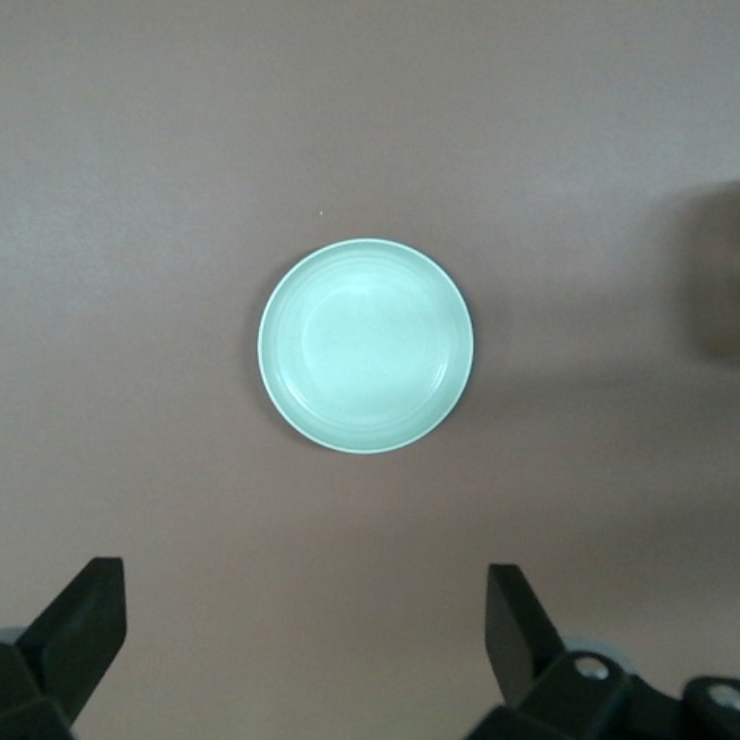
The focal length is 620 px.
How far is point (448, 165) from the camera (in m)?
0.52
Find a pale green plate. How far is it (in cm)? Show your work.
Position in the image: (366, 339)
Edge pixels: (366, 238), (366, 453)
Span in the image = 453 − 238 = 215 px
Physical span ≈ 18.6 cm
Distance = focal length × physical span ÷ span in the image = 620 × 18.6 ÷ 215 = 53.6 cm
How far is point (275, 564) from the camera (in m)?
0.58
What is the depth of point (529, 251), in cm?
53.5
